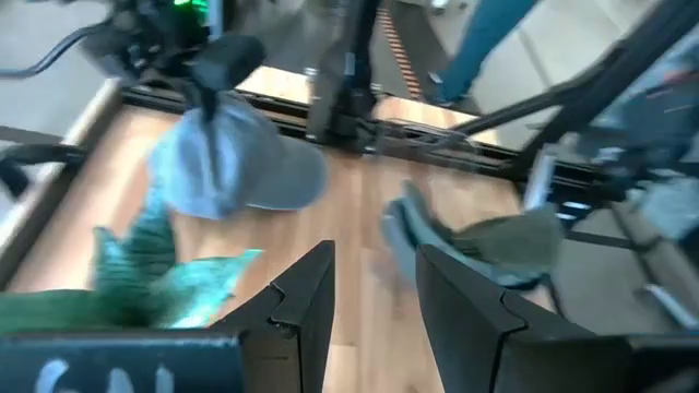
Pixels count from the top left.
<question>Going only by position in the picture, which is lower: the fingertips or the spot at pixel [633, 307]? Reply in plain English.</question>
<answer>In the picture, the spot at pixel [633, 307] appears lower than the fingertips.</answer>
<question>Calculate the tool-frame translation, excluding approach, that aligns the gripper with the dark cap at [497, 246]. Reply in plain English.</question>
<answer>The alignment correction needed for the dark cap at [497, 246] in the end effector's frame is 16.7 centimeters to the right and 14.6 centimeters down.</answer>
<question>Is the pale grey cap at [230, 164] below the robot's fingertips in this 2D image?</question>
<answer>No.</answer>
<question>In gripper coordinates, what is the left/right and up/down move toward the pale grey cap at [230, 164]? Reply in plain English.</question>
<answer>To center the pale grey cap at [230, 164] on the tool axis, the gripper moves 15.8 centimeters to the left and 5.0 centimeters down.</answer>
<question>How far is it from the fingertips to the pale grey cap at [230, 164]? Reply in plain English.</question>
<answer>The distance separating the pale grey cap at [230, 164] from the fingertips is 35.9 centimeters.</answer>
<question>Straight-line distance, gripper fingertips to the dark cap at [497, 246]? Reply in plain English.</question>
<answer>The separation between the fingertips and the dark cap at [497, 246] measures 36.5 centimeters.</answer>
